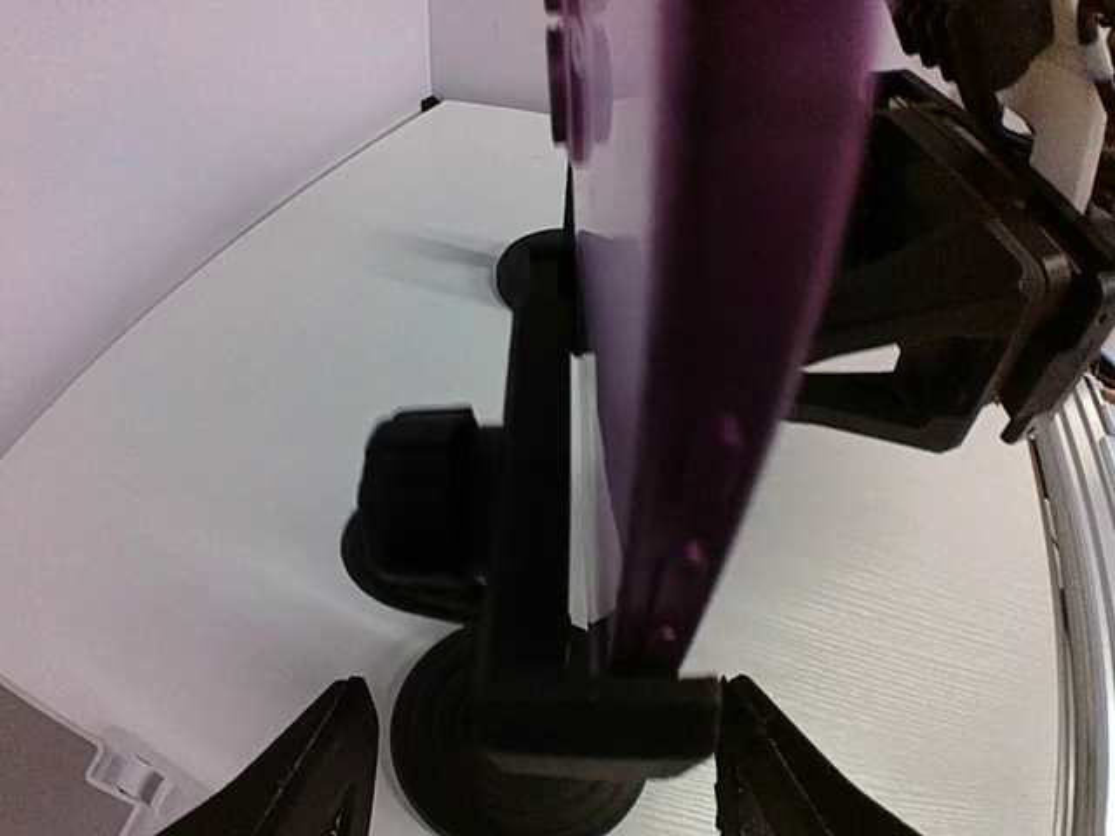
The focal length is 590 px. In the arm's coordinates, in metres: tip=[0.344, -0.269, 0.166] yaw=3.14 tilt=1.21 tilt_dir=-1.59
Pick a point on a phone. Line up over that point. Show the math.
Phone: pixel (732, 262)
Where the gripper would land: (530, 801)
Error right in the picture: about 0.012 m
Error up in the picture: about 0.010 m
Picture right, in the arm's axes = (cos(yaw), sin(yaw)) = (cos(3.14), sin(3.14)) = (-1.000, 0.002)
Picture up, in the arm's axes = (-sin(yaw), cos(yaw)) = (-0.002, -1.000)
Move = error right * picture right + error up * picture up = 0.012 * (-1.000, 0.002) + 0.010 * (-0.002, -1.000) = (-0.012, -0.010) m
New position = tip + move = (0.344, -0.269) + (-0.012, -0.010) = (0.332, -0.279) m
Distance to move = sqrt((-0.012)^2 + (-0.010)^2) = 0.016 m
Lined up already (within 0.02 m)? 0.016 < 0.02, so yes
